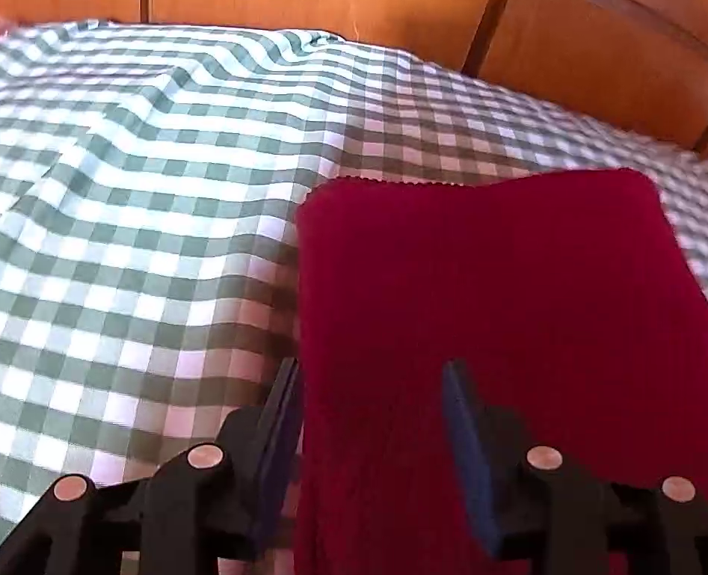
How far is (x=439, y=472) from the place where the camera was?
16.8cm

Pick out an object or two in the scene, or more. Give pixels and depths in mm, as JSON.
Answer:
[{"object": "green-and-white checked cloth", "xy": [72, 221], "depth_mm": 236}, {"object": "dark red garment", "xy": [505, 312], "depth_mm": 217}]

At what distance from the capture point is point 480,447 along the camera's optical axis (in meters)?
0.08

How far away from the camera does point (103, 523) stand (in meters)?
0.07

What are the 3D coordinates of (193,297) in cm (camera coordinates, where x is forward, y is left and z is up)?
(22.8, 8.3, -0.6)

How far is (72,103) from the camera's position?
11.38 inches

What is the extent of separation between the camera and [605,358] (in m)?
0.20

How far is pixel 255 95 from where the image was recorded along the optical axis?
32.7cm

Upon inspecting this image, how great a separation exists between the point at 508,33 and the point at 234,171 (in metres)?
0.37

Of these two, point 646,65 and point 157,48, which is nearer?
point 157,48

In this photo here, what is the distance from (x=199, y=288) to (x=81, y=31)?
1.279 ft

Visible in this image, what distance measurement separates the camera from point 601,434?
0.597 feet

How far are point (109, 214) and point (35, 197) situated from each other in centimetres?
5.0

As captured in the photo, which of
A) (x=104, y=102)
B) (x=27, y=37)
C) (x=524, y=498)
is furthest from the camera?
(x=27, y=37)

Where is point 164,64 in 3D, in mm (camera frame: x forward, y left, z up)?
(347, 170, 194)

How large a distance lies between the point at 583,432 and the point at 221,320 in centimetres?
17.8

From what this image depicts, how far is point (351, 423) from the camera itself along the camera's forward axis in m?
0.18

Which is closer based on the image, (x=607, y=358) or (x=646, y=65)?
(x=607, y=358)
